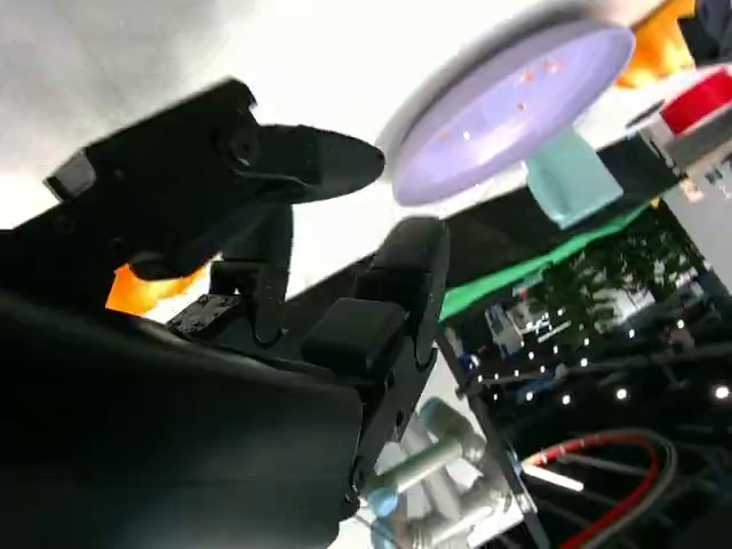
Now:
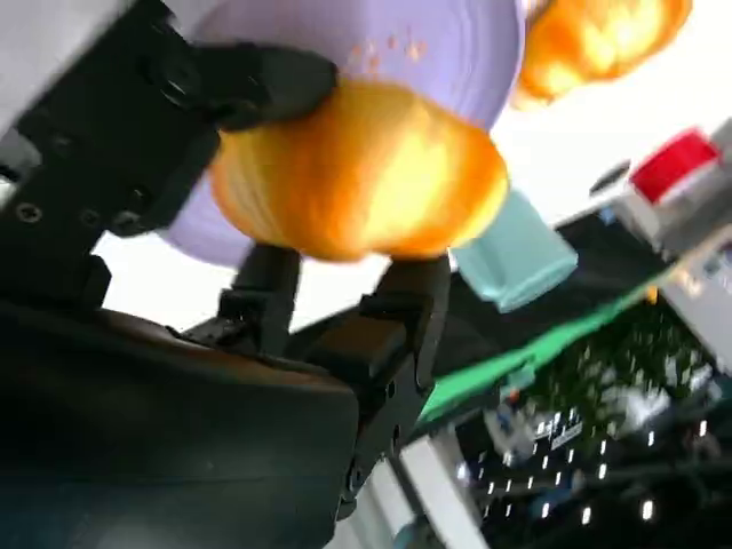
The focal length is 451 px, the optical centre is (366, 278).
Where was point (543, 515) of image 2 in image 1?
[527, 400]
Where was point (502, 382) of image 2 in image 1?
[518, 284]
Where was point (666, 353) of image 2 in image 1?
[656, 257]
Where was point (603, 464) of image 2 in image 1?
[584, 358]
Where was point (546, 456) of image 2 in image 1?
[531, 352]
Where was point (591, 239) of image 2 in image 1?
[613, 158]
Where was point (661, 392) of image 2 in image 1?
[647, 293]
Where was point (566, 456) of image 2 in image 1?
[553, 348]
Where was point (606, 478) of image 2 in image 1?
[588, 368]
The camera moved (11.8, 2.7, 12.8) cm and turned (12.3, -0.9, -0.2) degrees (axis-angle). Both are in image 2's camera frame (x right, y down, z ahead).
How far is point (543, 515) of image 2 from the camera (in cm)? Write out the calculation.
Same point in image 1: (527, 400)
Lens distortion: small
Without the rotation = (527, 400) rotated by (-12.3, 0.9, 0.2) degrees = (549, 514)
Disparity in x = 549 - 543 = 6 px, too small to triangulate
Depth by eye: about 438.4 cm
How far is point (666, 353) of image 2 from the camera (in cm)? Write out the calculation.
Same point in image 1: (656, 257)
Lens distortion: small
Without the rotation = (656, 257) rotated by (-12.3, 0.9, 0.2) degrees = (670, 356)
Disparity in x = 670 - 666 = 4 px, too small to triangulate
Depth by eye: about 335.6 cm
